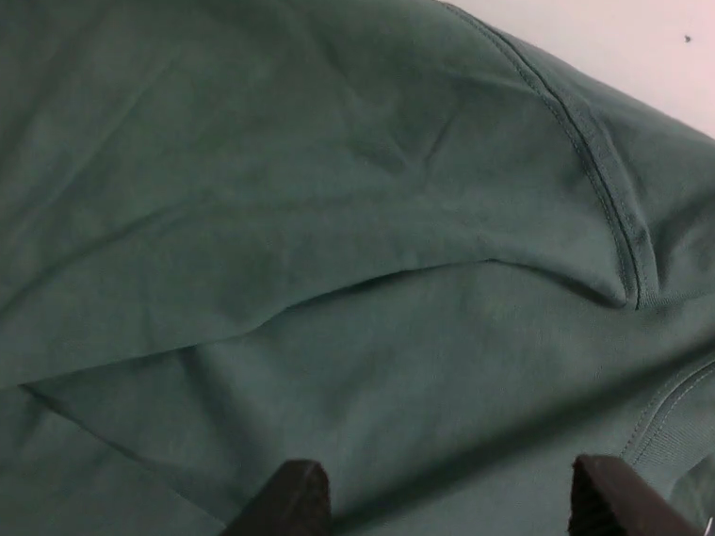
> Depth of the surface at (523, 143) from the viewer (meters)? Roughly is fine.
0.32 metres
> Work out how far the surface at (301, 103) is from the camera's viewpoint. Answer in meters. Roughly is fine.
0.31 metres
> Is the surface at (286, 204) less than 0.13 metres away from where the picture was taken?
no
